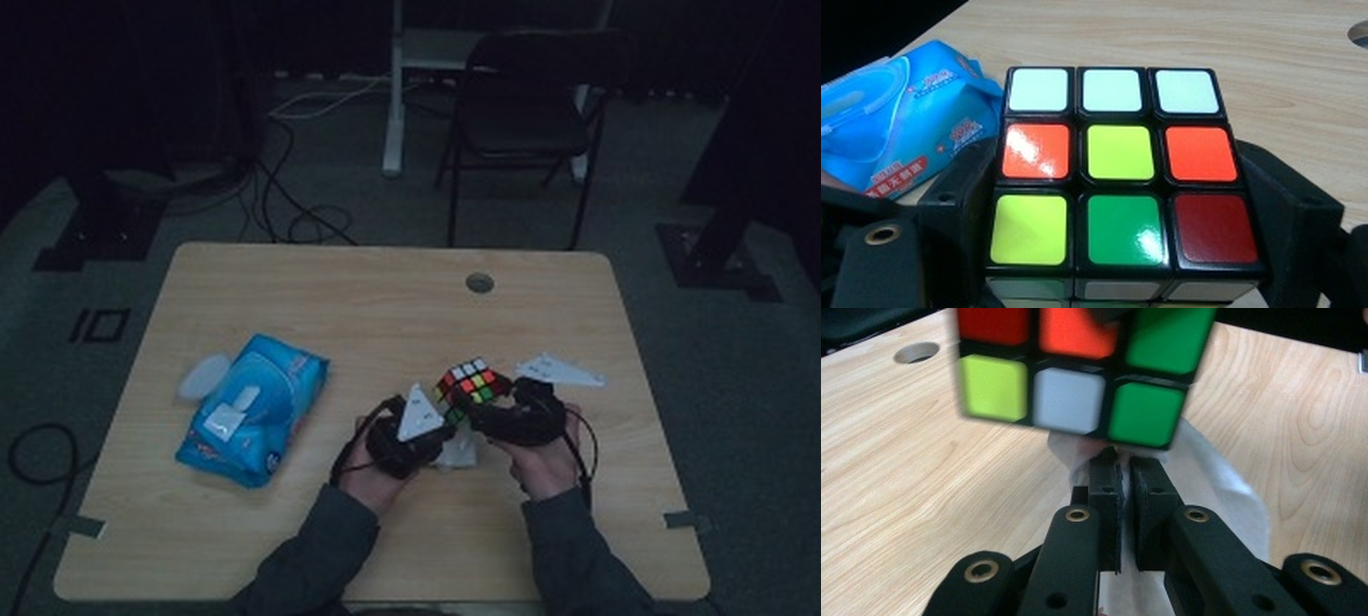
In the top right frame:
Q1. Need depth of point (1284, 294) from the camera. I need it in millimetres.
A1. I'd say 76 mm.

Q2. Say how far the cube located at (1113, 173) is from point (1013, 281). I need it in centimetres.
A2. Somewhere around 3.3 cm.

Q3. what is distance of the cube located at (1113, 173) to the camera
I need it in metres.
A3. I'd estimate 0.090 m.

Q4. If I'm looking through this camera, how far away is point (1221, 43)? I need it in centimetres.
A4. I'd estimate 35.0 cm.

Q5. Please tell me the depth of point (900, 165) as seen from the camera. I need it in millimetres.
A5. Around 285 mm.

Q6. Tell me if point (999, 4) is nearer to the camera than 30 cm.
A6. No

